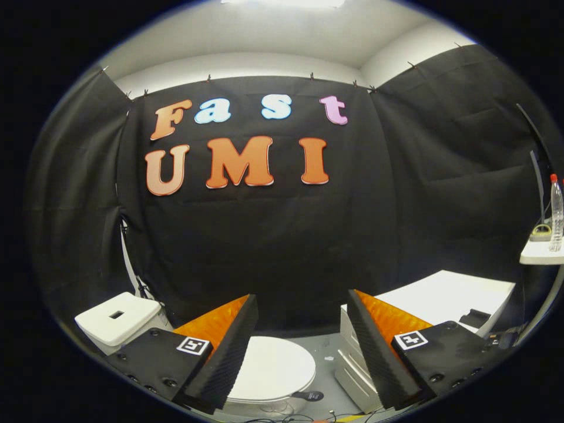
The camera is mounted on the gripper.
[INFO] which farther the point at (x=437, y=286) or the grey floor near (x=325, y=347): the grey floor near (x=325, y=347)
[INFO] Distance (the point at (x=444, y=284), the grey floor near (x=325, y=347)): 1005 mm
[INFO] the point at (x=365, y=158) camera distance: 1191 mm
